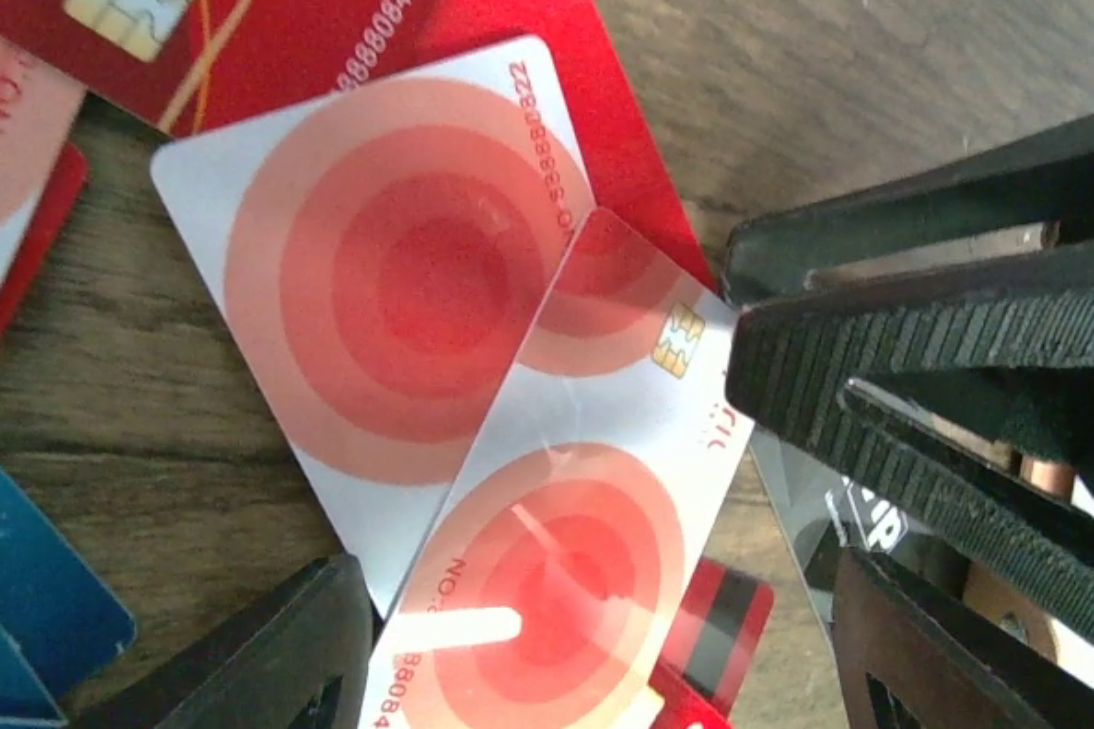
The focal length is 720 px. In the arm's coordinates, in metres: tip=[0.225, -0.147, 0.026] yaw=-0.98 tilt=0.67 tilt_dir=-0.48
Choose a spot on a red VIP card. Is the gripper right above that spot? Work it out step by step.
Red VIP card: pixel (210, 6)
Going straight down, the gripper lands at: (529, 546)
Offset right in the picture ≈ -0.038 m
Offset up in the picture ≈ 0.072 m
Picture right, in the arm's axes = (cos(yaw), sin(yaw)) = (cos(-0.98), sin(-0.98)) = (0.557, -0.830)
Picture up, in the arm's axes = (-sin(yaw), cos(yaw)) = (0.830, 0.557)
Move = offset right × picture right + offset up × picture up = -0.038 × (0.557, -0.830) + 0.072 × (0.830, 0.557) = (0.039, 0.072) m
Target = tip + move = (0.225, -0.147) + (0.039, 0.072) = (0.264, -0.075) m
Distance to move = √(0.039² + 0.072²) = 0.082 m
Lined up (within 0.02 m)? 0.082 ≥ 0.02, so no
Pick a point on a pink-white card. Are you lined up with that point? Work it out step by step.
Pink-white card: pixel (378, 231)
Going straight down, the gripper lands at: (529, 546)
Offset right in the picture ≈ -0.020 m
Offset up in the picture ≈ 0.049 m
Picture right, in the arm's axes = (cos(yaw), sin(yaw)) = (cos(-0.98), sin(-0.98)) = (0.557, -0.830)
Picture up, in the arm's axes = (-sin(yaw), cos(yaw)) = (0.830, 0.557)
Move = offset right × picture right + offset up × picture up = -0.020 × (0.557, -0.830) + 0.049 × (0.830, 0.557) = (0.030, 0.044) m
Target = tip + move = (0.225, -0.147) + (0.030, 0.044) = (0.255, -0.103) m
Distance to move = √(0.030² + 0.044²) = 0.053 m
Lined up (within 0.02 m)? 0.053 ≥ 0.02, so no
